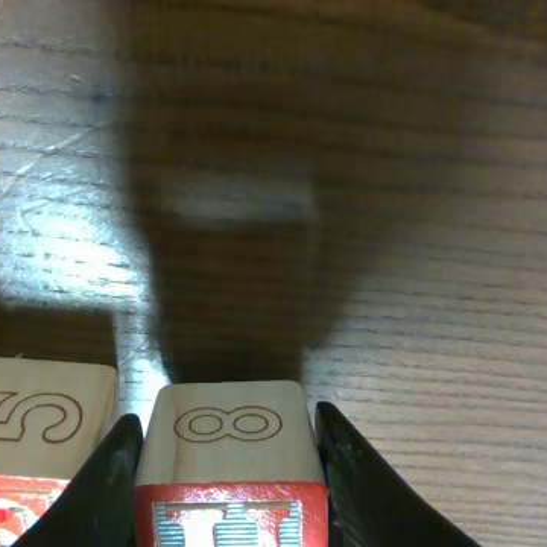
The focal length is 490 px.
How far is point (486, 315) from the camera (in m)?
0.102
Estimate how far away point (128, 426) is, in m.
0.088
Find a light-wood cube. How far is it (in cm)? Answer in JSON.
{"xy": [230, 471], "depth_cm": 8.0}
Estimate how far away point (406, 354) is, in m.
0.107
